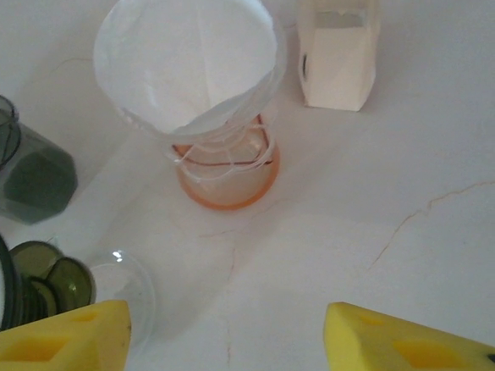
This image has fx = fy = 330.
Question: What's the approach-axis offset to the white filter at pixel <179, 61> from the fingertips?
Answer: 6.7in.

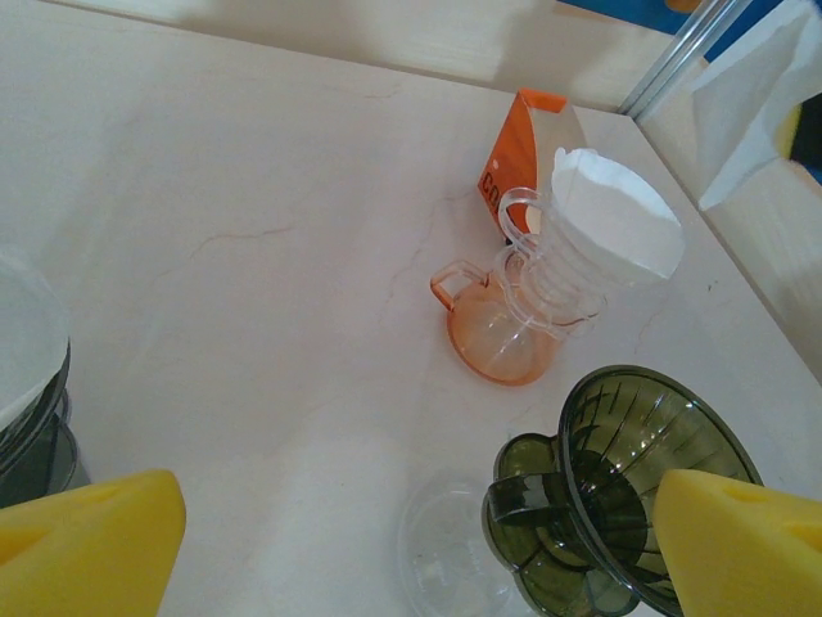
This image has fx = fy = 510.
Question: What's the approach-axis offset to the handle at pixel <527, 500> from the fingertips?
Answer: 2.9in.

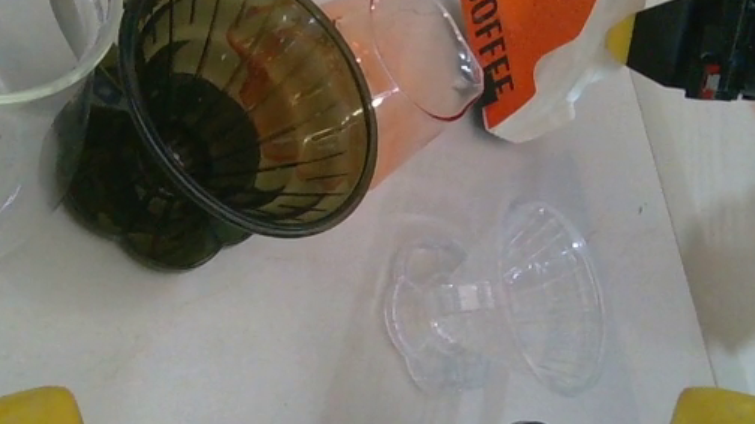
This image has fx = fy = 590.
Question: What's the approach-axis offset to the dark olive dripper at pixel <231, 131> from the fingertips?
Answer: 7.1in.

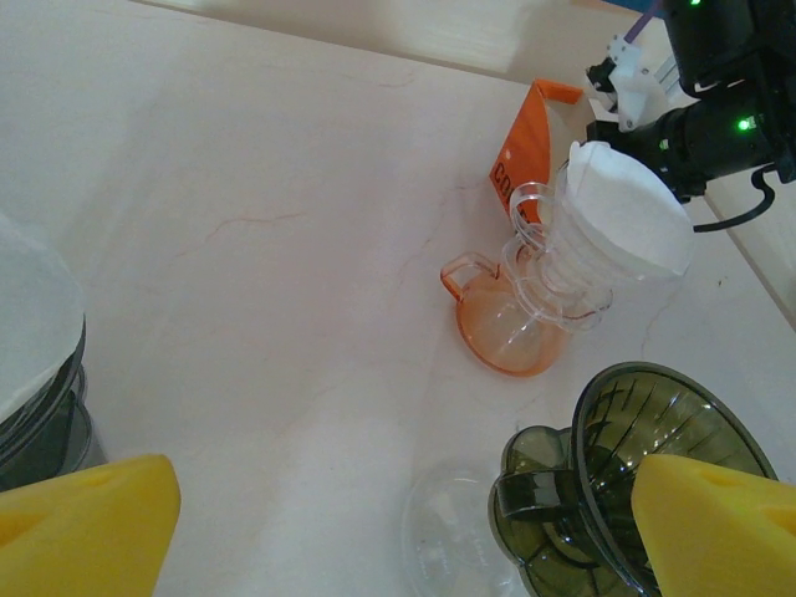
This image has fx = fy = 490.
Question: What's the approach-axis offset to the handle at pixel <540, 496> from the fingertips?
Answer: 2.6in.

